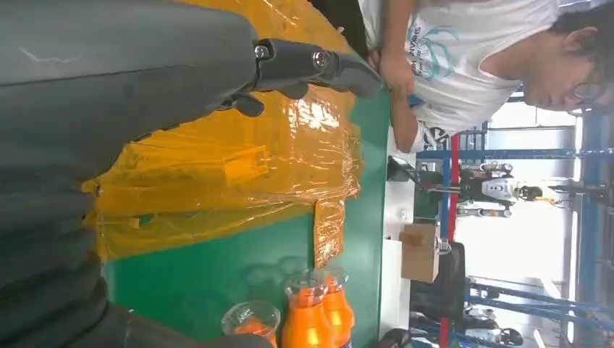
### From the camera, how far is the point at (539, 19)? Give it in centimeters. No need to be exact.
68 centimeters.

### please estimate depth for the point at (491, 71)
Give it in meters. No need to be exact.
I'd estimate 0.77 meters.

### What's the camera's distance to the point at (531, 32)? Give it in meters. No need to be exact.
Depth: 0.69 meters.

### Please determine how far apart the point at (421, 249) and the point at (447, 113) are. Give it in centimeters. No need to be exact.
I get 54 centimeters.

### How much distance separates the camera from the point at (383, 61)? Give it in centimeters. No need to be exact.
About 82 centimeters from the camera.

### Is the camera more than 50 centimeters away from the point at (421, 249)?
yes

